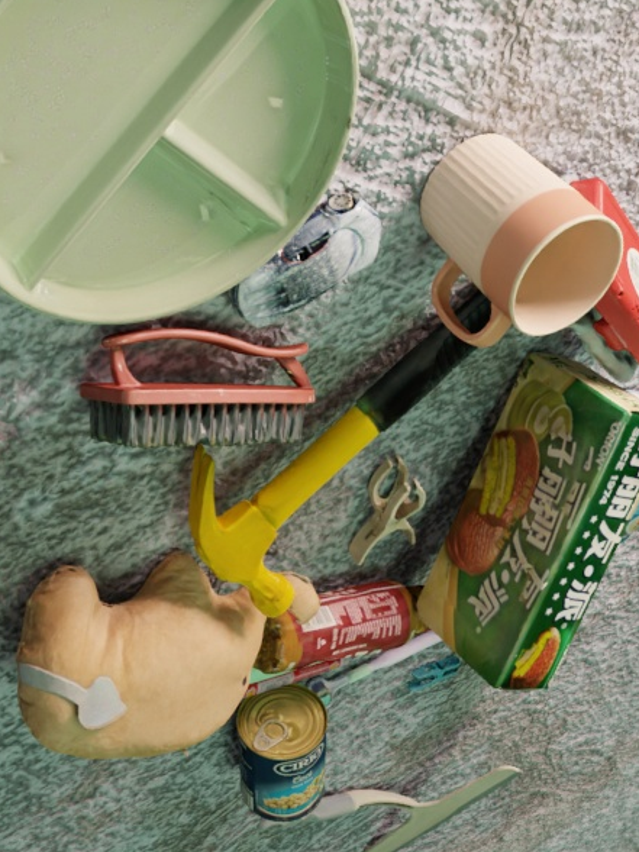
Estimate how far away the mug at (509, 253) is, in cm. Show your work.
Edge pixels: (489, 134), (489, 346)
Actual size across the line of sight ≈ 13.2 cm
Size in pixels = 346 − 134 = 212 px
Focal length ≈ 1330 px
Distance from the camera = focal length × actual size ÷ size in pixels = 1330 × 13.2 ÷ 212 = 82.8 cm
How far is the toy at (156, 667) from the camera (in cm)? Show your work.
Edge pixels: (16, 654), (258, 654)
Actual size across the line of sight ≈ 16.9 cm
Size in pixels = 258 − 16 = 242 px
Distance from the camera = focal length × actual size ÷ size in pixels = 1330 × 16.9 ÷ 242 = 92.9 cm
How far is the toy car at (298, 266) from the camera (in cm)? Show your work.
Edge pixels: (250, 325), (371, 207)
Actual size across the line of sight ≈ 10.1 cm
Size in pixels = √((371 − 250)² + (325 − 207)²) = 169 px
Distance from the camera = focal length × actual size ÷ size in pixels = 1330 × 10.1 ÷ 169 = 79.5 cm
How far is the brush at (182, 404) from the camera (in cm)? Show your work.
Edge pixels: (79, 389), (314, 389)
Actual size across the line of sight ≈ 14.1 cm
Size in pixels = 314 − 79 = 235 px
Distance from the camera = focal length × actual size ÷ size in pixels = 1330 × 14.1 ÷ 235 = 79.8 cm
